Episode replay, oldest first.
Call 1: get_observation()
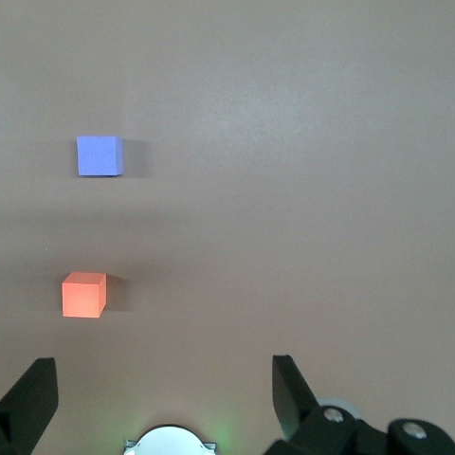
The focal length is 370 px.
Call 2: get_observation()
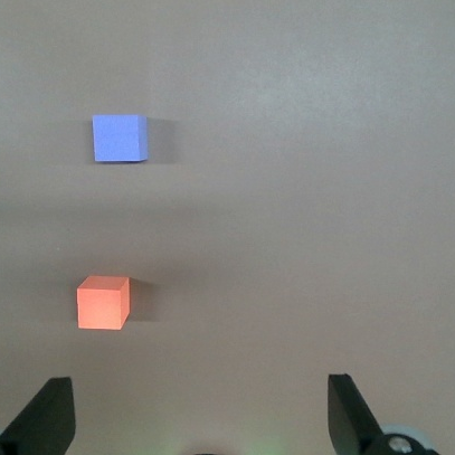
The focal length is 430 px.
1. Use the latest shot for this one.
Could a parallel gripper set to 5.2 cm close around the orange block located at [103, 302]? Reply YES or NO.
NO
